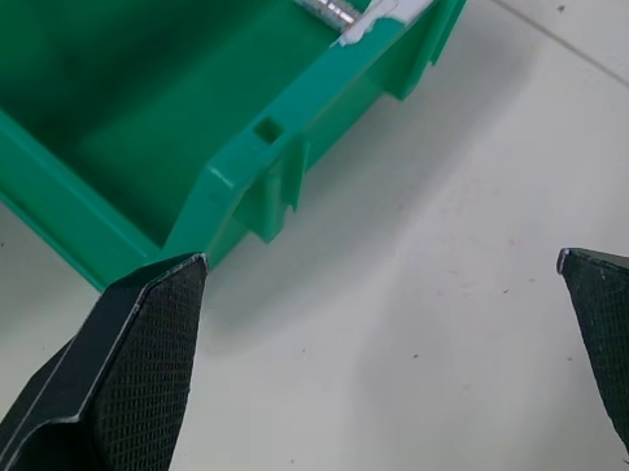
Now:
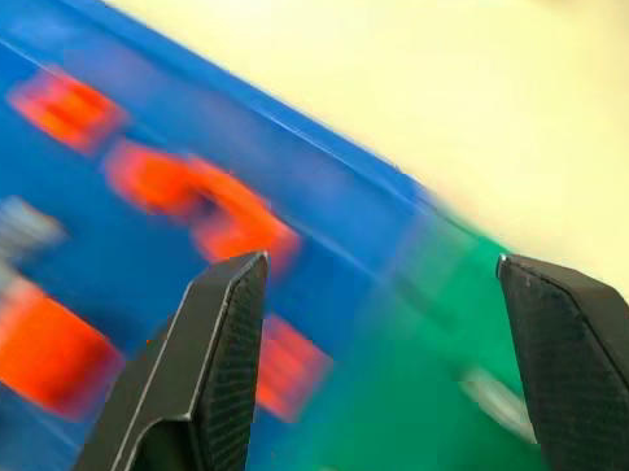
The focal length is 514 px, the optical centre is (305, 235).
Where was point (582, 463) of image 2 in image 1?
on the gripper
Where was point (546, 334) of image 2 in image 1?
on the gripper
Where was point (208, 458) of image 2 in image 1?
on the gripper
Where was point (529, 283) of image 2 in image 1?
on the gripper
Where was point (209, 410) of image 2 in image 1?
on the gripper
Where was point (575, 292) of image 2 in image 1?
on the gripper
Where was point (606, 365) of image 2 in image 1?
on the gripper
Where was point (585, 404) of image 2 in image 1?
on the gripper
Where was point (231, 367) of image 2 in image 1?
on the gripper
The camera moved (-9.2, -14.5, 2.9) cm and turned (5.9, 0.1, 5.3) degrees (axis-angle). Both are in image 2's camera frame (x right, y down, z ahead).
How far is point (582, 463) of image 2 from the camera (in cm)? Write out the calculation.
In image 1: it moves with the camera, so can't triangulate
Depth ≈ 6.9 cm
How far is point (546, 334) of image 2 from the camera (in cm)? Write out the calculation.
In image 1: it moves with the camera, so can't triangulate
Depth ≈ 8.0 cm
